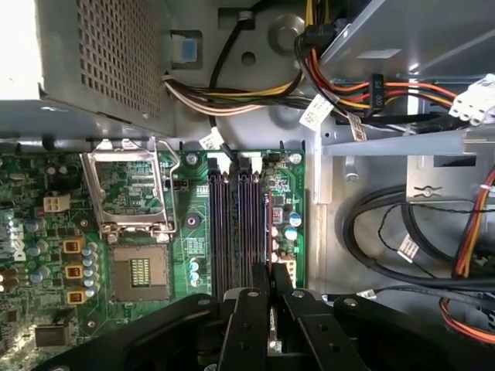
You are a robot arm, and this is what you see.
To wedge a folded napkin into the gap between the open CPU socket and the ram, which side of the ram should it go against, from the camera's view: left or right?
left
Would it be a mistake to describe the ram as being to the left of the open CPU socket in this photo?
yes
